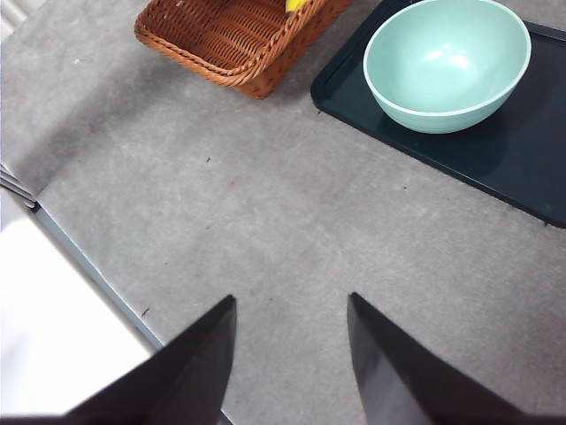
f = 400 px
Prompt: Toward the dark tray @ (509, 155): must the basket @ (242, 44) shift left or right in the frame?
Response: right

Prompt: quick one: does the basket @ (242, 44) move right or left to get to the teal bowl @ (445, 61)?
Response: right

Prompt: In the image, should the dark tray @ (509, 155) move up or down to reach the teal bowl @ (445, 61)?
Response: up

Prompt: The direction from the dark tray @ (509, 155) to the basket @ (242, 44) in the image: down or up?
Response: up

